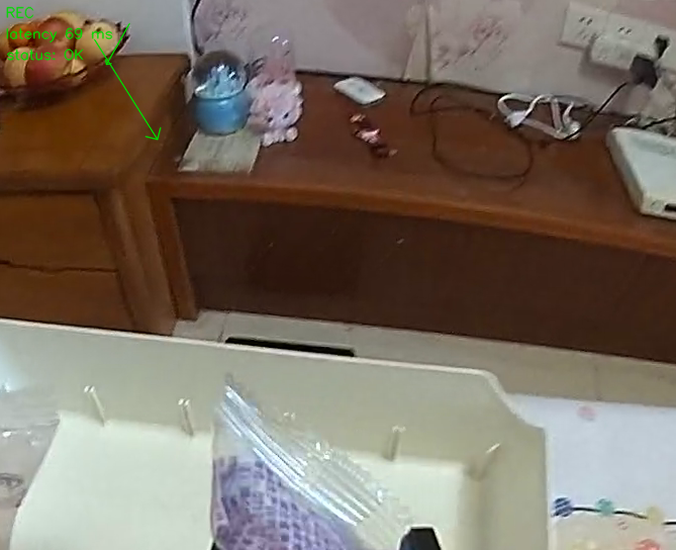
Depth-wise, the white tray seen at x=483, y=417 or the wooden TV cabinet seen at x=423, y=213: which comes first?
white tray

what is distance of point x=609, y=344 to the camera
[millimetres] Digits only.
1209

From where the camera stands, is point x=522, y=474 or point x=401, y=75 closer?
point x=522, y=474

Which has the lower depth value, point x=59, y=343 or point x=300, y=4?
point x=59, y=343

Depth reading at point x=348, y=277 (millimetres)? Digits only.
1158

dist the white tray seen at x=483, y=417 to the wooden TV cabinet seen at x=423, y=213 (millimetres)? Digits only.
723

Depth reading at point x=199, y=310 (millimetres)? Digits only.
1278

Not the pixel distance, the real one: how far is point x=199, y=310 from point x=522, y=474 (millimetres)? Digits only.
1072

